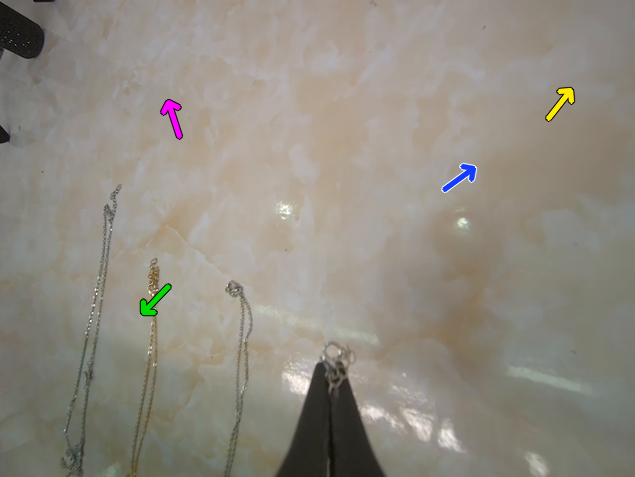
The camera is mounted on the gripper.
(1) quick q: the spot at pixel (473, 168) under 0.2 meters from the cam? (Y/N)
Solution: Y
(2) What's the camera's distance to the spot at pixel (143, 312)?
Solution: about 0.214 meters
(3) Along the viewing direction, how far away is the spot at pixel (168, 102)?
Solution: about 0.211 meters
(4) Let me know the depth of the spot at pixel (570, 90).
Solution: about 0.104 meters
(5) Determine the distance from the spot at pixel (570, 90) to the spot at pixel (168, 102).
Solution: about 0.250 meters
